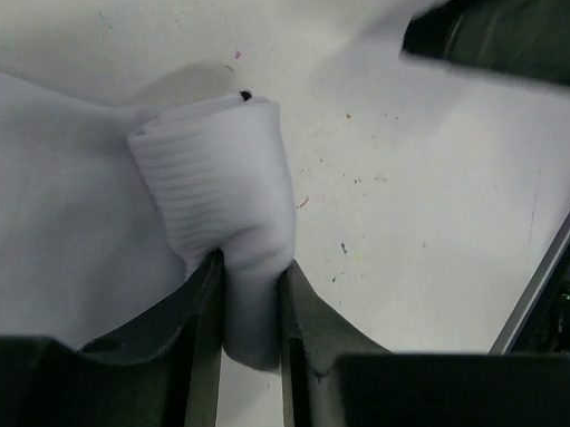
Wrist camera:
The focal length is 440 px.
1. Find the depth of point [0, 176]. (in cm)
11.5cm
2. Which is farther from the spot the photo was taken from, point [262, 207] or point [202, 20]?
point [202, 20]
3. Let me know the depth of point [216, 109]. (in cm)
12.6cm
